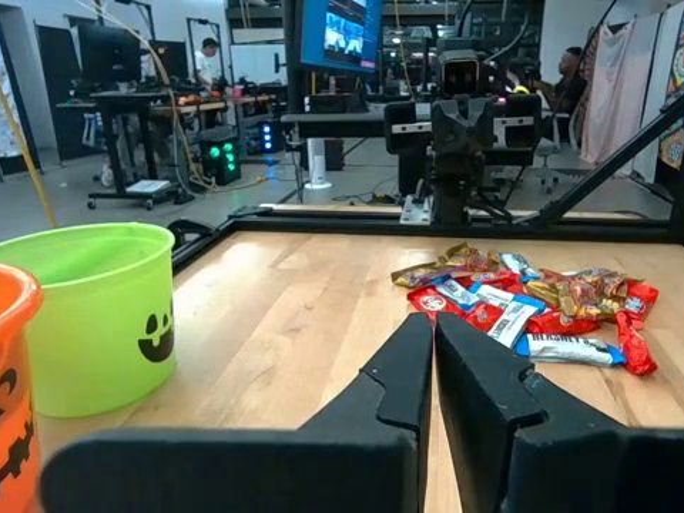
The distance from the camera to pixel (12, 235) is 3574 mm.
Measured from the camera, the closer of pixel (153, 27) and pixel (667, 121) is pixel (667, 121).
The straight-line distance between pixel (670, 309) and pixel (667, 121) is 300 mm.
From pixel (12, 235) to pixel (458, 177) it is 3837 mm.
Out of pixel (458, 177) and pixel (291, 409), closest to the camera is pixel (291, 409).
